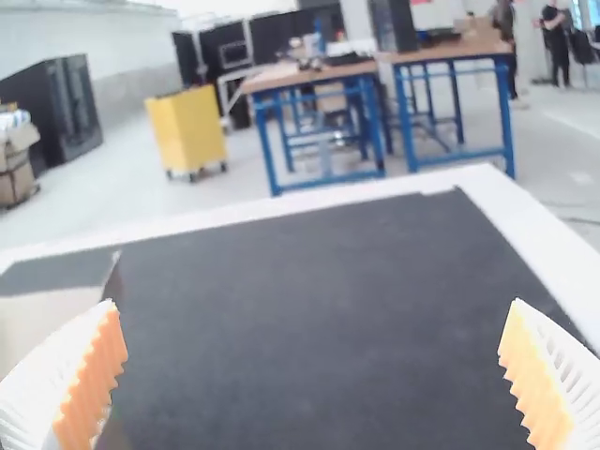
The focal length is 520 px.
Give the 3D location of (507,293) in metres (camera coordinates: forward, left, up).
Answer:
(0.559, -0.233, -0.067)

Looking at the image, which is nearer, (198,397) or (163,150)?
(198,397)

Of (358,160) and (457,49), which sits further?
(358,160)

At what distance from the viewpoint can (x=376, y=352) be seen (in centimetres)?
50.8

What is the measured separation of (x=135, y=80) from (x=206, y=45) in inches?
68.24

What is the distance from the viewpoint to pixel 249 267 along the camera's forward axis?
781mm

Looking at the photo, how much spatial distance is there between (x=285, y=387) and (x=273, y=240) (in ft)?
1.36

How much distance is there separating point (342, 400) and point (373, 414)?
0.04 meters

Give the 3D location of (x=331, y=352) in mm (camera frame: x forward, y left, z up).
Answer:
(527, -25, -120)

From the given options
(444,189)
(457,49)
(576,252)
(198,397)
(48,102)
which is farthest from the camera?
(48,102)

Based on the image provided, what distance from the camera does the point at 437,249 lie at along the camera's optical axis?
2.349 feet

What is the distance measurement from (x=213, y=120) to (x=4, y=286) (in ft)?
12.56

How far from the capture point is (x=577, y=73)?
19.202ft

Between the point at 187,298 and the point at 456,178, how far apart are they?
611mm

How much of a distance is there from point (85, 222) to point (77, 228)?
125 mm

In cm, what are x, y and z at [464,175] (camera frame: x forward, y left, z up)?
(104.9, -33.4, 12.9)

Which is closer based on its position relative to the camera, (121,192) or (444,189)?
(444,189)

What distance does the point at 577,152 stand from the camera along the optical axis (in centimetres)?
355.7

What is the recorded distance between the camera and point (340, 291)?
2.148ft

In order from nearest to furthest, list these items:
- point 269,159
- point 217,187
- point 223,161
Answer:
point 269,159, point 217,187, point 223,161

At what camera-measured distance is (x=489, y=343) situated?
478 millimetres

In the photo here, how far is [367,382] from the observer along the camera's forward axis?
0.47 m

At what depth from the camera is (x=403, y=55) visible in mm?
2576
